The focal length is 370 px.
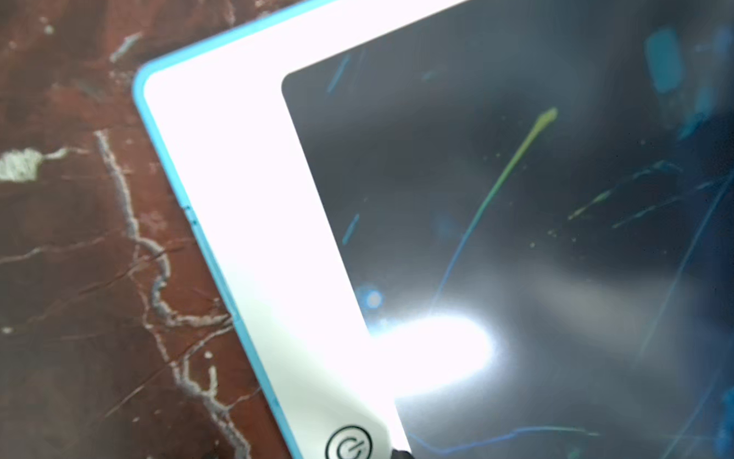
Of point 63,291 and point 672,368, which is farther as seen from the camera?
point 672,368

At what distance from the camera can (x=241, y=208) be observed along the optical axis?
0.272 ft

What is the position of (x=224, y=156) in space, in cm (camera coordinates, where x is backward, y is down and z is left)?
(-8.1, -1.5, 3.2)

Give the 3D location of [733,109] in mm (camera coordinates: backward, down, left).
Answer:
(-122, -30, -99)

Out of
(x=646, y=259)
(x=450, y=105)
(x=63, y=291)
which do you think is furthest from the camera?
(x=646, y=259)

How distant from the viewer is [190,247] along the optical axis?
0.269 feet

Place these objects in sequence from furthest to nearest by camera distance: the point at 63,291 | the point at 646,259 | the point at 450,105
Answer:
the point at 646,259 → the point at 450,105 → the point at 63,291

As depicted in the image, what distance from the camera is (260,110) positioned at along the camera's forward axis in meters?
0.083

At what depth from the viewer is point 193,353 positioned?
0.275 feet

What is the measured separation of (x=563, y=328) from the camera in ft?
0.371

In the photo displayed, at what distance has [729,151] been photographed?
12.4 cm

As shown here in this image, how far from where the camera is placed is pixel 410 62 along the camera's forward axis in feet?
0.305

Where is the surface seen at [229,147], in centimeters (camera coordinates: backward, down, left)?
(-8.1, -1.7, 3.1)

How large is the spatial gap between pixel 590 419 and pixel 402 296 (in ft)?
0.235

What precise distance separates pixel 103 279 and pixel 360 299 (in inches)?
2.42

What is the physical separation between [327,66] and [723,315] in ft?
0.450

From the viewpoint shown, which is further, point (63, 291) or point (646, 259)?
point (646, 259)

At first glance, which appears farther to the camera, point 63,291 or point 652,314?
point 652,314

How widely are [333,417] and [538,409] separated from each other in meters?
0.061

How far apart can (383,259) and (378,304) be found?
0.036 ft

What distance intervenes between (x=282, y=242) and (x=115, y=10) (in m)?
0.058

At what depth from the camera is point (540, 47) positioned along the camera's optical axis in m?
0.102

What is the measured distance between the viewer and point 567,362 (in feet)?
0.377
